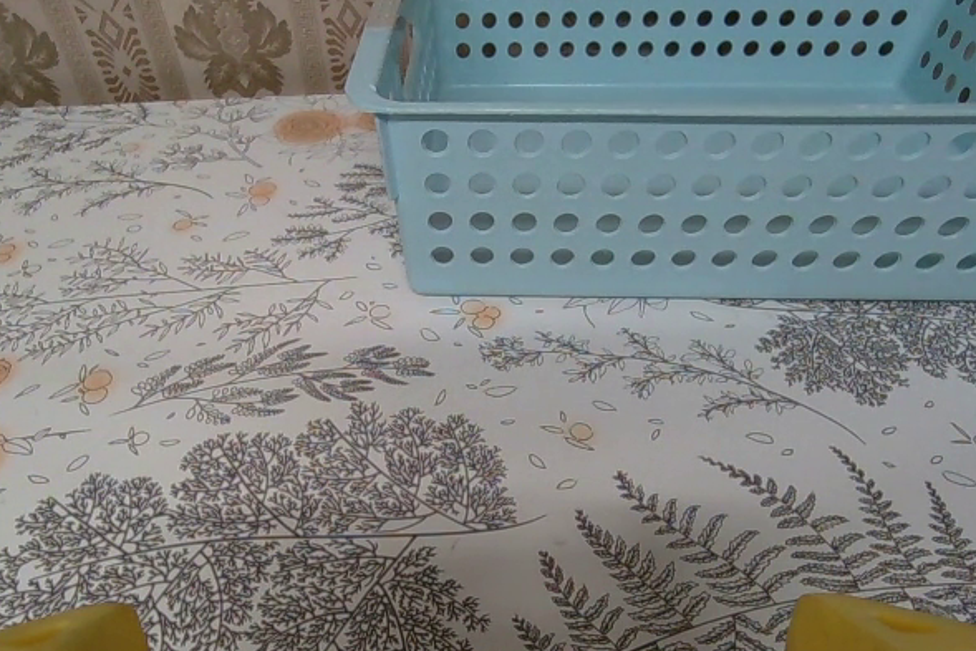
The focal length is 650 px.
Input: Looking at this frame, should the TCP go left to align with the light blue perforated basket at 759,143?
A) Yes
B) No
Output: B) No
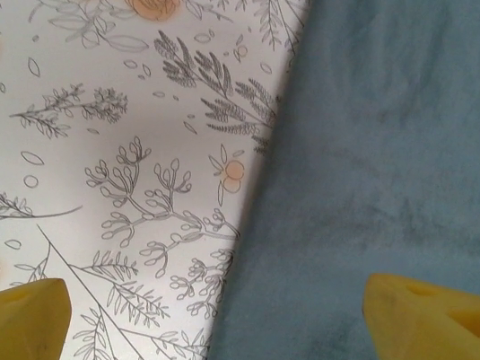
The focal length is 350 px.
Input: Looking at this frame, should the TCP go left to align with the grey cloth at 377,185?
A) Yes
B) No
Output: B) No
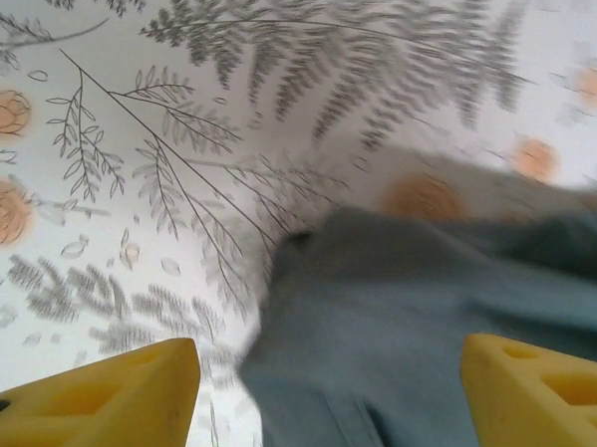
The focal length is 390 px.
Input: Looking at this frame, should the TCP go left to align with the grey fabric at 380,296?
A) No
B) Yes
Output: A) No
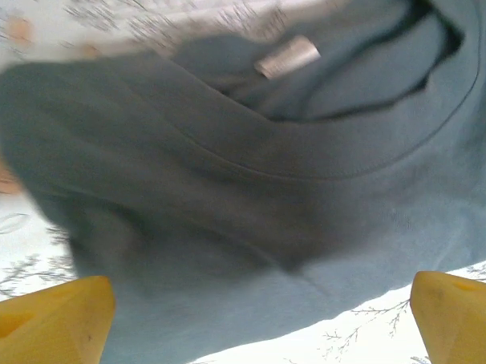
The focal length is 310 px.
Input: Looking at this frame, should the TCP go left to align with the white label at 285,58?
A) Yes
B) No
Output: B) No
